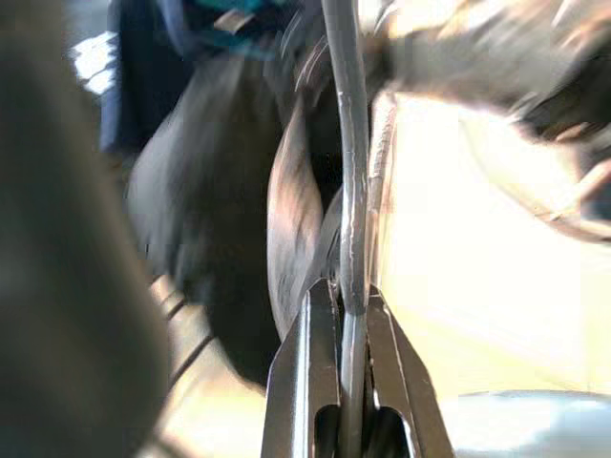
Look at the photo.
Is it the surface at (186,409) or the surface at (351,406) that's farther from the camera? The surface at (186,409) is the more distant one.
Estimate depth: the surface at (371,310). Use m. The camera is 0.082 meters from the surface at (371,310).
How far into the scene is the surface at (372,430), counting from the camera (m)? I'd say 0.067 meters.
